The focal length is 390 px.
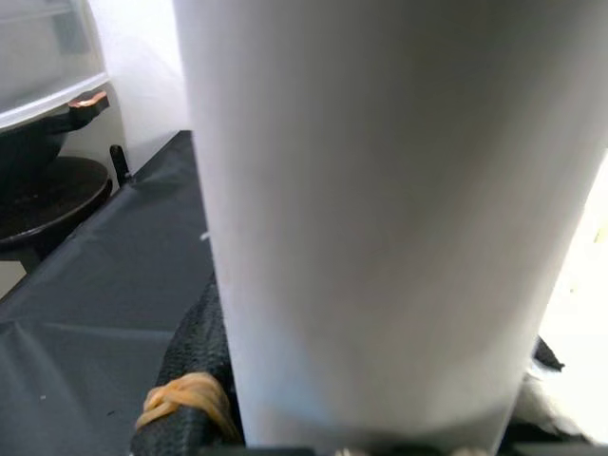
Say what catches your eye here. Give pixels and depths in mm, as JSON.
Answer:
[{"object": "leg", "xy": [381, 218], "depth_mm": 46}]

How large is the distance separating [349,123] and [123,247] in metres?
0.378

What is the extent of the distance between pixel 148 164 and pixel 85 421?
37.9 centimetres

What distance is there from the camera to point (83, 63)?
1.897 ft

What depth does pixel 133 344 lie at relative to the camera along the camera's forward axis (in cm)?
27.5

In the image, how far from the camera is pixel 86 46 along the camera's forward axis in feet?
1.928

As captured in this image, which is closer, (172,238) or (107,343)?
(107,343)

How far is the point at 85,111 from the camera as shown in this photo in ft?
1.794

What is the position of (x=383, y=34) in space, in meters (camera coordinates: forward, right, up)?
(0.038, 0.008, 0.019)

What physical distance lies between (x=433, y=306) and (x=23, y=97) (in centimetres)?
58.0

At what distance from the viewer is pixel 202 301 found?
73 mm

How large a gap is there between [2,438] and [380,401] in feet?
0.877

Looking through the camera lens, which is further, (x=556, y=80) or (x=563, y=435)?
(x=563, y=435)

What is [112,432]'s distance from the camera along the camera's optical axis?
223 millimetres

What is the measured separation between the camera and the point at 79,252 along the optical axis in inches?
14.41

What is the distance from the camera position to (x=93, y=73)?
23.50 inches

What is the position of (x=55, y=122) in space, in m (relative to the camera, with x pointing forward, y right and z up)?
(0.528, -0.346, 0.143)
